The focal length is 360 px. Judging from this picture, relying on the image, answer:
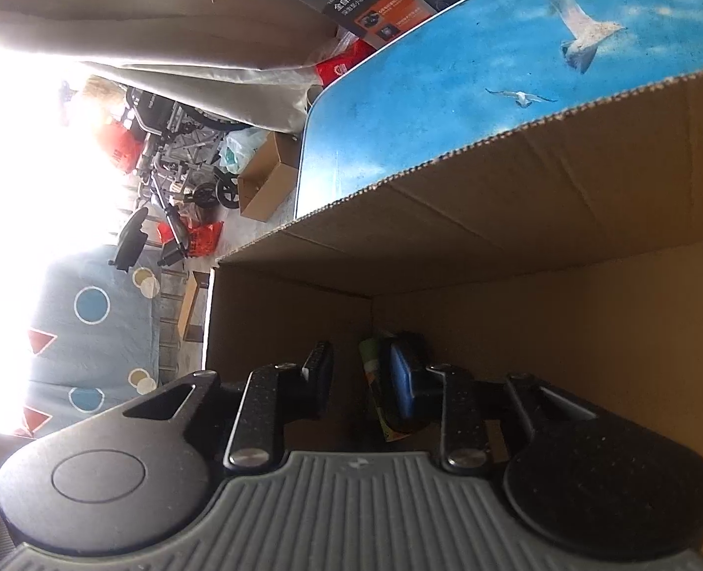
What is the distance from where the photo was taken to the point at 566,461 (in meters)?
0.052

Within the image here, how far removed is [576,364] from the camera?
0.164 meters

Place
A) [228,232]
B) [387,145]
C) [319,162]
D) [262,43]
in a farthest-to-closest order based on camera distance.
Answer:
[228,232]
[262,43]
[319,162]
[387,145]

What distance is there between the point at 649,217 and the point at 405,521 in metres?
0.143

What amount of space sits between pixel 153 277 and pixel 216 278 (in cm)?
223.8

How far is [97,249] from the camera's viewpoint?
1.864 m

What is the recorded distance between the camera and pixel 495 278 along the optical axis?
19.9 centimetres

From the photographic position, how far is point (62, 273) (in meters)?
1.710

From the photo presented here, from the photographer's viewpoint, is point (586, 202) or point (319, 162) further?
point (319, 162)

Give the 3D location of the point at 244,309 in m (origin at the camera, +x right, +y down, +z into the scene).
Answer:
(-0.062, 0.014, 0.210)

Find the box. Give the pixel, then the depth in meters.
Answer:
(527, 218), 0.129 meters

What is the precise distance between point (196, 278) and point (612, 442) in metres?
1.672

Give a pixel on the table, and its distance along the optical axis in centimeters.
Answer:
[428, 85], 27.2 centimeters

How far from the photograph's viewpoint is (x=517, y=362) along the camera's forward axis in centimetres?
18.7

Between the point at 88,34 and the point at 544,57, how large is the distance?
3.964ft

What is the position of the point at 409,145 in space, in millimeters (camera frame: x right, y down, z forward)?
(47, -112, 279)

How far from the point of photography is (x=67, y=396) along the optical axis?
1642 mm

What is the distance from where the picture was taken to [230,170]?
5.216 feet

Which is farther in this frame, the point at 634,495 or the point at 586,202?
the point at 586,202
